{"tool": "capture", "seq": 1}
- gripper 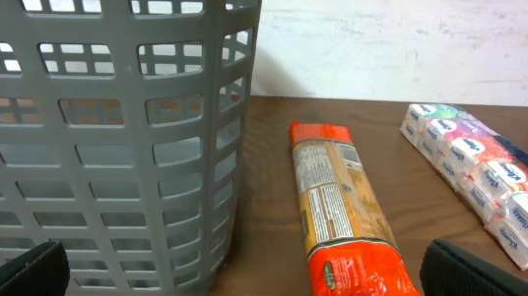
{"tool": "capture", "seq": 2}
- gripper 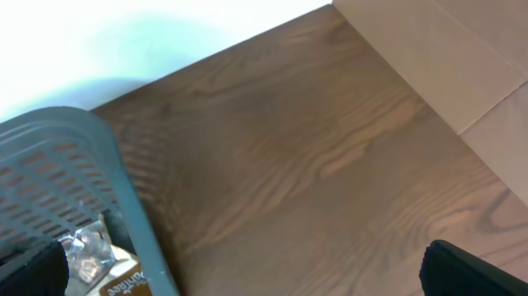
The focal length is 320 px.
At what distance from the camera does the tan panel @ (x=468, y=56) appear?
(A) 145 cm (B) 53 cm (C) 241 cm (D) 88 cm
B
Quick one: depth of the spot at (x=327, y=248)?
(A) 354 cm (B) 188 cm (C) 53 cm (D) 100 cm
C
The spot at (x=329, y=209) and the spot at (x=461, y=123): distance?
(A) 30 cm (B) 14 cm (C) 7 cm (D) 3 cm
A
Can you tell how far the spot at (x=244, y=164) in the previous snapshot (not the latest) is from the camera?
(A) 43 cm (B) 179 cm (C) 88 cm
A
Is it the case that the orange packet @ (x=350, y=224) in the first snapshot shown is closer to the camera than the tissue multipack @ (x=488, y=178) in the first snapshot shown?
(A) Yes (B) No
A
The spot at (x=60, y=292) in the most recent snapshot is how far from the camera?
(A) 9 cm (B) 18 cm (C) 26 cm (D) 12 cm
A
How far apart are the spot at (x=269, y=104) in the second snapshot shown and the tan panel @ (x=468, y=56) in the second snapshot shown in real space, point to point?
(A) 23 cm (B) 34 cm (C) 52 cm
B
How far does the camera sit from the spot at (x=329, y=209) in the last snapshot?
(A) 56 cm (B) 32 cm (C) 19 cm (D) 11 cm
A
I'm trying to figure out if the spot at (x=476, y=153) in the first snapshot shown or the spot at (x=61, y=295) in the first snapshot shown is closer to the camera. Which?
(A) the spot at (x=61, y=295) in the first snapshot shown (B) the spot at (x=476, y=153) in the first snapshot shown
A
